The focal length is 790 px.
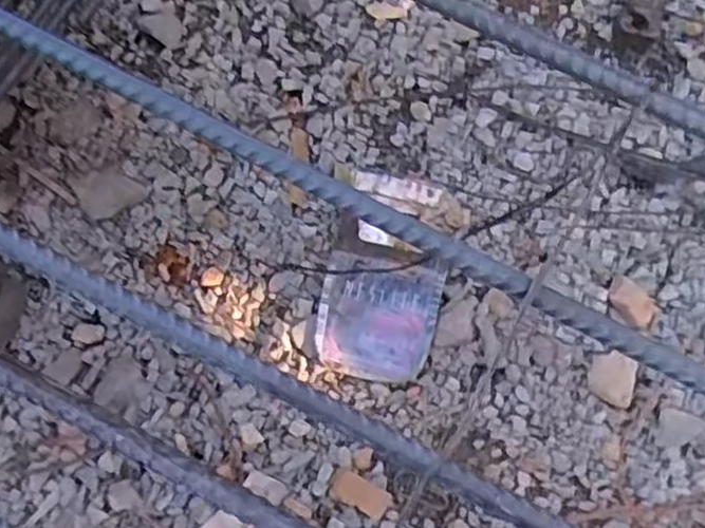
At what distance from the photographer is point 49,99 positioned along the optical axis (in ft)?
1.66

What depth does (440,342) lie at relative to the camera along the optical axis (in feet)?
1.59

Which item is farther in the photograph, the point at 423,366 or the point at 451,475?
the point at 423,366

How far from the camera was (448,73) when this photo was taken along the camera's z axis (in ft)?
1.71

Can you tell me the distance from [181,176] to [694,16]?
0.36m

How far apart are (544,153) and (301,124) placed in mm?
158

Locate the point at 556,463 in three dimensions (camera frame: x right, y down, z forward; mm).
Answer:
(123, 120, 483)

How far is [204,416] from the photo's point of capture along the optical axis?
1.537 feet

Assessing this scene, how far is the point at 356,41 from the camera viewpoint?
52.4 centimetres

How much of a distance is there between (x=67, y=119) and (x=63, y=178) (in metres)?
0.04

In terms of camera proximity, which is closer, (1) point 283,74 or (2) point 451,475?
(2) point 451,475

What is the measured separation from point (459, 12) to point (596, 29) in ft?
0.90

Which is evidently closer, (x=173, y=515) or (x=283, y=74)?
(x=173, y=515)

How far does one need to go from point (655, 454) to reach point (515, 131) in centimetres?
21.7

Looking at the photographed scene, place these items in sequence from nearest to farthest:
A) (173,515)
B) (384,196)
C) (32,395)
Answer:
(32,395), (173,515), (384,196)

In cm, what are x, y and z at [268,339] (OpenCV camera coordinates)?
(-5.1, 4.6, 48.1)

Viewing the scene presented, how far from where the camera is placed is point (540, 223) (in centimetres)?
51.0

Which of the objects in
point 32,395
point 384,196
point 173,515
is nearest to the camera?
point 32,395

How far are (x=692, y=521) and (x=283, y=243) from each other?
0.29 meters

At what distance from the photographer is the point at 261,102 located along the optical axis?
0.51 m

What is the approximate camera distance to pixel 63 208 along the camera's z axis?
0.48 m

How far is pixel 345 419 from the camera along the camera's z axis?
27.3 cm

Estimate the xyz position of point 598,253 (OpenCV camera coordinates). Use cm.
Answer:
(15.5, -0.6, 50.5)
